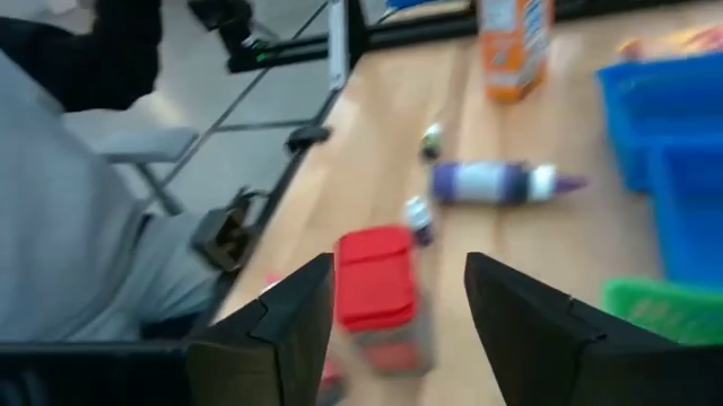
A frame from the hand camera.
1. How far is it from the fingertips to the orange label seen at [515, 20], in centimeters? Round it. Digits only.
34
